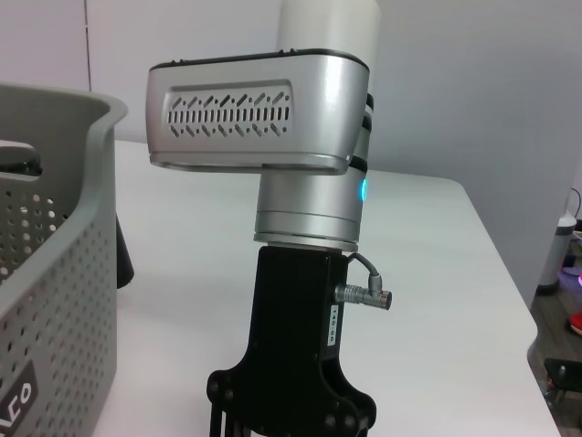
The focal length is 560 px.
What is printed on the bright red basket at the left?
The basket is grey, not red.
What's the distance to the bin wall at column 53, row 274 from the camera position? (Unit: centimeters)
25.3
In three-dimensional space, how far apart are point column 277, row 153 and point column 559, row 411? (Unit: centimeters)
148.6
Estimate the distance between the camera and point column 40, row 189. (Unit: centimeters)
37.3
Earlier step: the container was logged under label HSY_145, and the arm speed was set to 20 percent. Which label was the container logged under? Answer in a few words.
HSY_145
how far away is point column 40, row 189 from the bin wall at column 53, row 274
(Unit: centimeters)
14.1
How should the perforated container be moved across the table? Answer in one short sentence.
Grip it firmly by the rim and keep it clear of the robot arm.
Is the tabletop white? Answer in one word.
Yes
